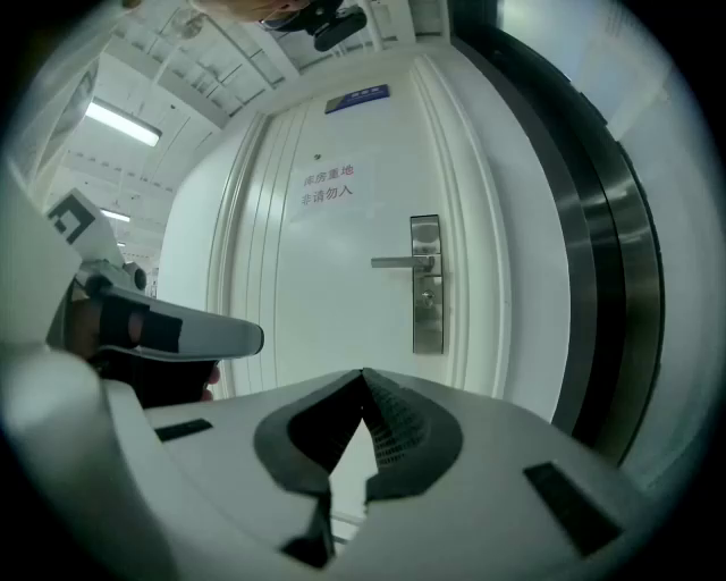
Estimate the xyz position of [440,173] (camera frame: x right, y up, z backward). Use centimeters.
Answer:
(19.9, 30.0, -37.4)

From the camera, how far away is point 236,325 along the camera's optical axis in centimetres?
10.4

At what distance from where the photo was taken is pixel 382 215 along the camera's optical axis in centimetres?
42.9

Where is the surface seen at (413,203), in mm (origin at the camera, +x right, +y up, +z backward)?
(127, 219, -406)

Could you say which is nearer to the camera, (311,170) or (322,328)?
(322,328)

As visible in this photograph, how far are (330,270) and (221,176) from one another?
903 millimetres

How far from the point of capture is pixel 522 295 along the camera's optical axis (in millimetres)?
281

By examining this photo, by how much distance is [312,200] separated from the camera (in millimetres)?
506

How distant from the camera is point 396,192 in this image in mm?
423

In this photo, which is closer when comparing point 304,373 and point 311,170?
point 304,373

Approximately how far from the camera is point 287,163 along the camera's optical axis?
1.885ft

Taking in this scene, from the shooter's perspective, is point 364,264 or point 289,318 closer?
point 364,264

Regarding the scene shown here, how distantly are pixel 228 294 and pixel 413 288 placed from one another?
694 millimetres

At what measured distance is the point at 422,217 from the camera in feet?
1.287

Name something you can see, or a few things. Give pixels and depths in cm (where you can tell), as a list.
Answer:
- blue plate (355, 99)
- lock (424, 284): 36.8 cm

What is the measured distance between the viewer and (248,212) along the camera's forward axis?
60.9 centimetres

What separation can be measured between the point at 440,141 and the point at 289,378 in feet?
2.691

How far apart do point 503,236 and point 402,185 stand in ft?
0.933
